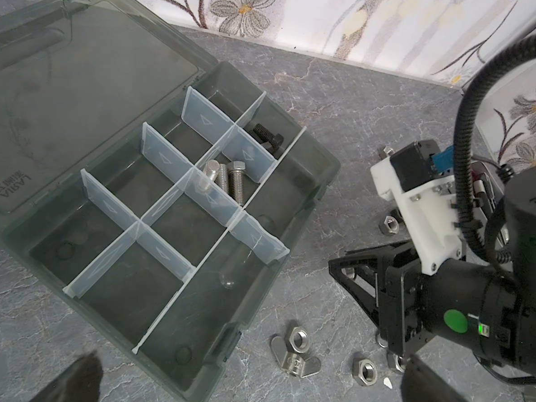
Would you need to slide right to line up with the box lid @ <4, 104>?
No
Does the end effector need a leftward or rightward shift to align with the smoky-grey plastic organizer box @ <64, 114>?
Left
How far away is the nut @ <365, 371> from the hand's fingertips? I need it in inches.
12.2 inches
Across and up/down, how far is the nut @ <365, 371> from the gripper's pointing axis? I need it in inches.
5.2 inches to the right; 9.0 inches down
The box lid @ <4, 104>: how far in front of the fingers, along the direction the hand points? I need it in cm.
25.5 centimetres
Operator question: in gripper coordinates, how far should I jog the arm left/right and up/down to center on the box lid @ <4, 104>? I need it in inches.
9.7 inches to the left; 1.2 inches up
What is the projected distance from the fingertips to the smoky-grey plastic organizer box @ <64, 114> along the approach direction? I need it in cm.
27.0 centimetres
